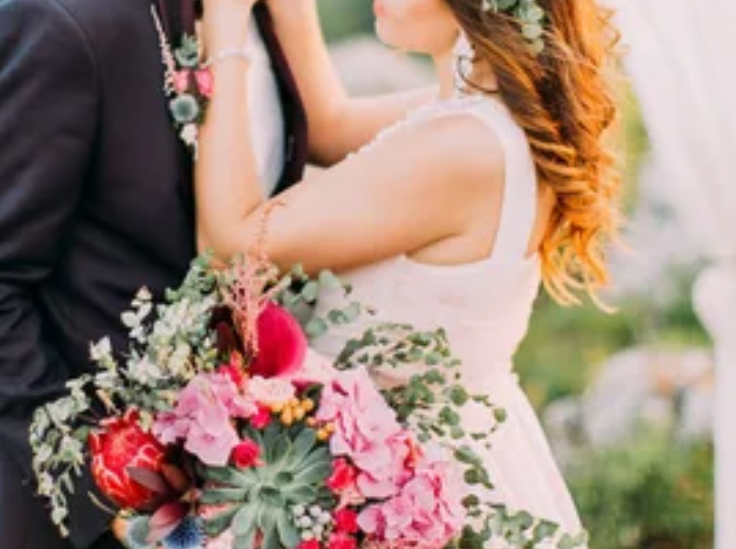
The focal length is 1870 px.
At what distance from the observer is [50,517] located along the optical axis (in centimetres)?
271

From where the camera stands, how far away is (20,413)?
8.42 feet

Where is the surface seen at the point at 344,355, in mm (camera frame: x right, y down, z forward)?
(-32, 109, 2546)

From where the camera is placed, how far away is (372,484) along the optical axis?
2.35 meters

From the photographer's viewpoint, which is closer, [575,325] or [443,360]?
[443,360]

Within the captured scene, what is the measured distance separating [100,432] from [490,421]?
678 millimetres

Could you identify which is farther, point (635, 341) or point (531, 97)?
point (635, 341)

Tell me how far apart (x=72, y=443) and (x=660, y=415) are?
137 inches

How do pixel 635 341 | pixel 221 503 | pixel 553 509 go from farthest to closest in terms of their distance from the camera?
pixel 635 341 > pixel 553 509 > pixel 221 503

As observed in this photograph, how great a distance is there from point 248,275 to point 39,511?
0.58 meters

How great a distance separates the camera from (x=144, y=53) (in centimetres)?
256

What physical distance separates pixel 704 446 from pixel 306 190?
10.5 ft

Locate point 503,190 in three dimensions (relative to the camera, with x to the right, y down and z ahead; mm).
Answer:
(193, -120, 2671)

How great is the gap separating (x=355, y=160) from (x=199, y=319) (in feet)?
1.30

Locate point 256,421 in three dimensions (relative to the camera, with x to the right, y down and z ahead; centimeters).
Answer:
(-14, 18, 235)

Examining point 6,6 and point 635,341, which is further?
point 635,341

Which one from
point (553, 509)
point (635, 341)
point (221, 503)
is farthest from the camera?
point (635, 341)

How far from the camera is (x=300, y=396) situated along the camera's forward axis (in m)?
2.41

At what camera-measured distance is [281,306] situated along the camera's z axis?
250cm

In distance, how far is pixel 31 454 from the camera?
259cm

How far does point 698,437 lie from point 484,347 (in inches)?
115

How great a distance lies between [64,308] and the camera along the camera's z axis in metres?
2.68

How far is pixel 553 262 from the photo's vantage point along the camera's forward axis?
2.92 m
